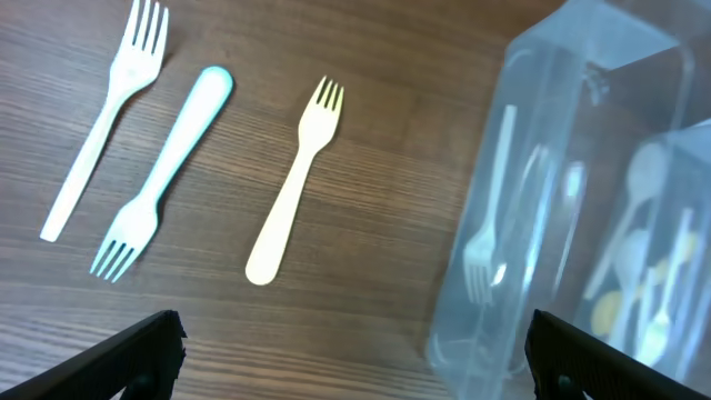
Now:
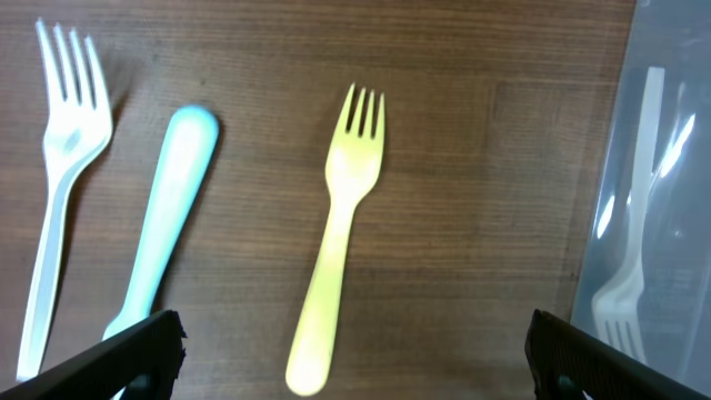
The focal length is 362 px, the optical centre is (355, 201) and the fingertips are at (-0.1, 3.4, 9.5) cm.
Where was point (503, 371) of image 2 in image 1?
[400, 294]
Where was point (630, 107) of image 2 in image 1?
[495, 127]
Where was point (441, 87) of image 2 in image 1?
[381, 90]
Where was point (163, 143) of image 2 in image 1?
[194, 86]
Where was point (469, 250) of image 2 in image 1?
[386, 200]
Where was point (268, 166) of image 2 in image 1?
[260, 116]
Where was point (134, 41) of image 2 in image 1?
[187, 20]
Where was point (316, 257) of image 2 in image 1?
[282, 185]
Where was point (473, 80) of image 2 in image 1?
[402, 90]
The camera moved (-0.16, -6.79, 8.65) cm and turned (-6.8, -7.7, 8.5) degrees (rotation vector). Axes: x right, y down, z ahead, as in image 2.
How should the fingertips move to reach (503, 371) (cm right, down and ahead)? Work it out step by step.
Match in image 1: (400, 294)
Lens distortion: small
Without the rotation = (400, 294) rotated by (6.8, 7.7, -8.5) degrees = (459, 240)
Disparity in y = 240 - 371 = -131 px
Pixels from centre = 240 - 201 = 39 px
Depth = (focal length * move down - pixels from centre * move ahead) / disparity = (362 * (-6.79) - 39 * 8.65) / (-131) = (-2457.98 - 337.35) / (-131) = -2795.33 / (-131) = 21.3 cm
Right of the camera ≈ 8.9 cm
Down from the camera ≈ 10.2 cm
From the fingertips = (right, down, depth) - fingertips = (8.9, 10.2, 21.3) - (-0.1, 3.4, 9.5) = (9.0, 6.8, 11.8) cm
Between the fingers? no
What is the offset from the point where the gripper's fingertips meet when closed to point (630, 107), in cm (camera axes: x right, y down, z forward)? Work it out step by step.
Match in image 1: (495, 127)
Lens distortion: small
Without the rotation = (495, 127) rotated by (6.8, 7.7, -8.5) degrees = (543, 49)
Disparity in x = 543 - 630 = -87 px
Pixels from centre = 543 - 355 = 188 px
Depth = (focal length * move right - pixels from centre * move ahead) / disparity = (362 * (-0.16) - 188 * 8.65) / (-87) = (-57.92 - 1626.2) / (-87) = -1684.12 / (-87) = 19.4 cm
Right of the camera ≈ 14.9 cm
Down from the camera ≈ -5.1 cm
From the fingertips = (right, down, depth) - fingertips = (14.9, -5.1, 19.4) - (-0.1, 3.4, 9.5) = (15.0, -8.5, 9.9) cm
Between the fingers? no
